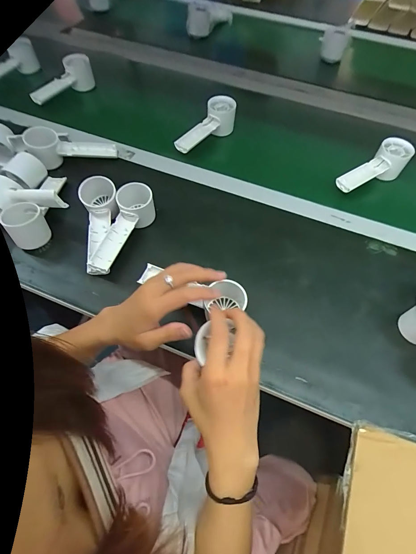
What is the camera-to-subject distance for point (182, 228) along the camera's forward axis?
0.53 metres

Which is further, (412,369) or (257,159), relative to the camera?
(257,159)

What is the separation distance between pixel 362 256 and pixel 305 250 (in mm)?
94

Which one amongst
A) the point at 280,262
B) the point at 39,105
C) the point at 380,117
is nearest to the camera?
the point at 280,262

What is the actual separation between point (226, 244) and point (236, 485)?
337mm

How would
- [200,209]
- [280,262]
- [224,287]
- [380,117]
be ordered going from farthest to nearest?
[380,117], [200,209], [280,262], [224,287]

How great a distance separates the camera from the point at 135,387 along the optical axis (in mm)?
540

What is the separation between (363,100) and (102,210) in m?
0.70

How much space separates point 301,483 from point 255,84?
0.93m

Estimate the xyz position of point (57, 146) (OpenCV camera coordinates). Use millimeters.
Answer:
(-266, -230, 538)

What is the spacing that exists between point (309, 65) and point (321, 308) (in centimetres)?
73.8

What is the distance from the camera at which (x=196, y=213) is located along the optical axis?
0.55 meters

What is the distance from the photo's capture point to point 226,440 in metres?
0.28

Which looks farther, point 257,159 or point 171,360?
point 257,159

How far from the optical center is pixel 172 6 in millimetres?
824

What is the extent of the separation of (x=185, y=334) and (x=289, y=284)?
0.738 feet

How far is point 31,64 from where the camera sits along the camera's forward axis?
2.318ft

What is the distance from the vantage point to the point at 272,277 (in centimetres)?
48.1

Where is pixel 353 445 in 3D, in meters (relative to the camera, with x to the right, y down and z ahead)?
(0.130, 0.151, 0.273)

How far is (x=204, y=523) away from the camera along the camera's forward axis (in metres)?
0.32

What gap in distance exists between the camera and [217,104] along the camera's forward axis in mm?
604

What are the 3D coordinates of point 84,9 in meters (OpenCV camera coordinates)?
(-0.353, -0.764, 0.869)

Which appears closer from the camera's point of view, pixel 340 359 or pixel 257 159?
pixel 340 359
